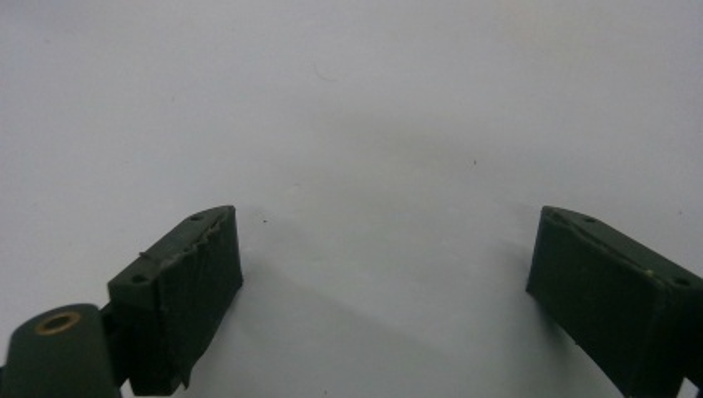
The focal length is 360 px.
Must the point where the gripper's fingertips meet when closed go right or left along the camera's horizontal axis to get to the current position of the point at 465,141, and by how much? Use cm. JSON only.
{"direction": "right", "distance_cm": 3.4}

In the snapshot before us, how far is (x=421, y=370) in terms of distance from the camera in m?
0.117

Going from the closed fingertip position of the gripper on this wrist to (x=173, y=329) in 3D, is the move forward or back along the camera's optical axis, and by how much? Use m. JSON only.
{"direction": "back", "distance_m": 0.046}

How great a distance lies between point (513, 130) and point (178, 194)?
0.421 ft

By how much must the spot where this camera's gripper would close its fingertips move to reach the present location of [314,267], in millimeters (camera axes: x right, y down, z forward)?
(-21, 17, 12)

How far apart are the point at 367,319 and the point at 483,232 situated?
5.1 centimetres

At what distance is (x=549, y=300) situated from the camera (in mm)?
91

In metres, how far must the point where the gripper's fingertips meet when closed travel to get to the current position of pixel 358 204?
0.022

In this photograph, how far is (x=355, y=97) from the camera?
0.463 feet

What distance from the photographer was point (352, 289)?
0.125 metres

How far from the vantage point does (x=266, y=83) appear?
144 mm

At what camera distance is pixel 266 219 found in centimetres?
13.0

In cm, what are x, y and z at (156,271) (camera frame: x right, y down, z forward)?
(-3.4, 1.3, 6.4)

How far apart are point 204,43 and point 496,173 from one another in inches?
5.00

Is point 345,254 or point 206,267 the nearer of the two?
point 206,267

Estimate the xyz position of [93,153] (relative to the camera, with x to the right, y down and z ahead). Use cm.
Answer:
(-10.3, -1.8, 14.3)

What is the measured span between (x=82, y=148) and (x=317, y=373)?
127 millimetres

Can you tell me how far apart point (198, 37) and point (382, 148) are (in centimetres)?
9.0

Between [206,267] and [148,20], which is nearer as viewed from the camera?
[206,267]

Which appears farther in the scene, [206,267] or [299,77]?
[299,77]

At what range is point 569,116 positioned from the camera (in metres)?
0.136

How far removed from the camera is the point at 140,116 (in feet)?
0.476

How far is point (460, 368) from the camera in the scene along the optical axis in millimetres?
116

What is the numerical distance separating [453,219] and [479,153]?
0.088 feet

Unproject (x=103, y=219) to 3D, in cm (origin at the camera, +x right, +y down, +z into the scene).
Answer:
(-9.3, 0.8, 13.5)
